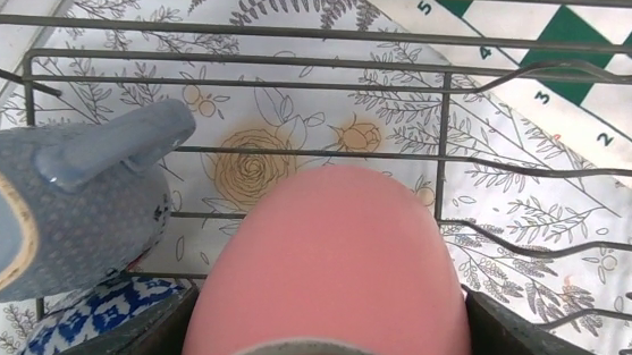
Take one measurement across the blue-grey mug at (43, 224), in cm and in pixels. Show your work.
Physical size ≈ 5.5 cm
Edges: (26, 128), (56, 292)
Size in the image = √((56 - 26)² + (292 - 128)²) = 167 px
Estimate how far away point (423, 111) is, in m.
0.247
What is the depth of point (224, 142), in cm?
24.7
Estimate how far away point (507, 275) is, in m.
0.260
